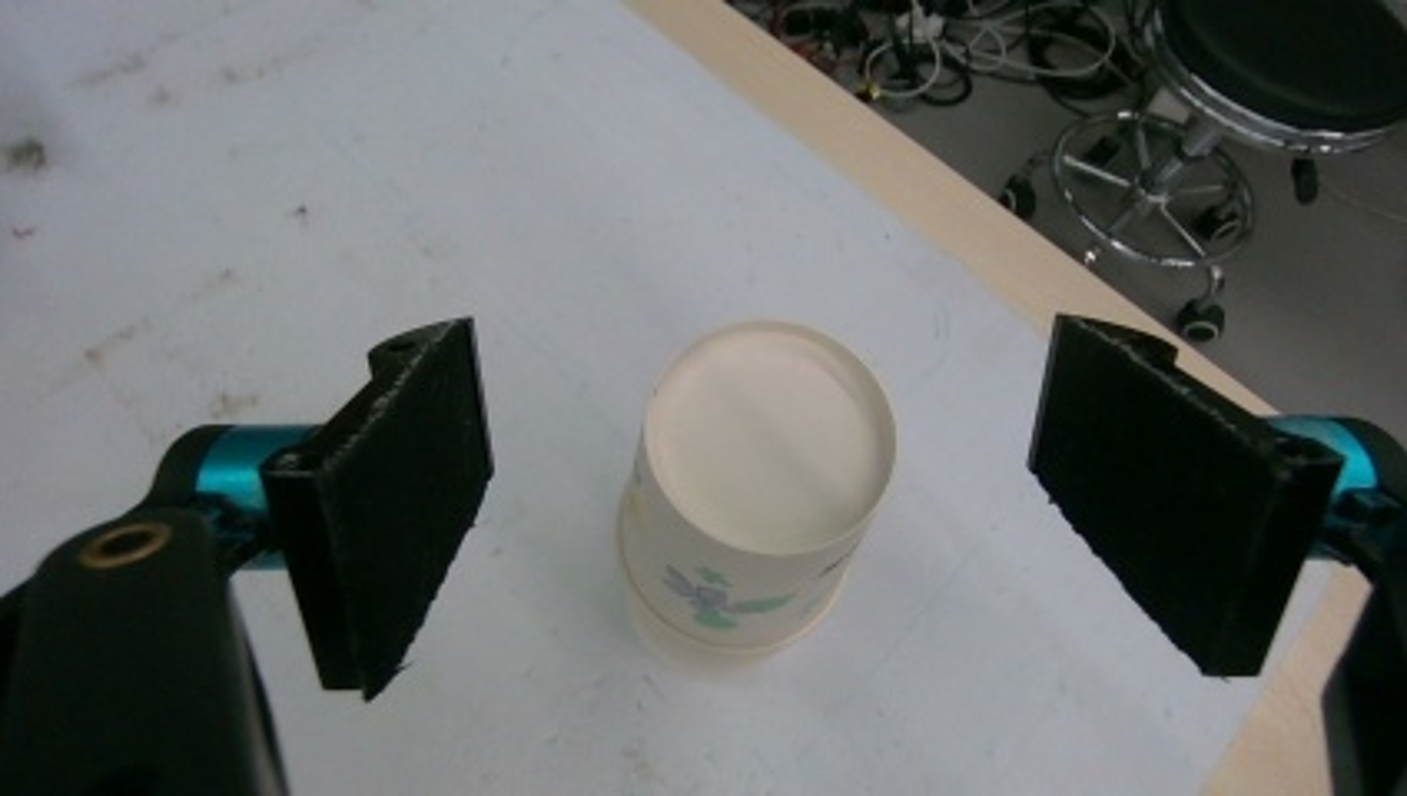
Jaw opening for the cup? [metres]
0.047
what is distance of the cup to the camera
[metres]
0.144
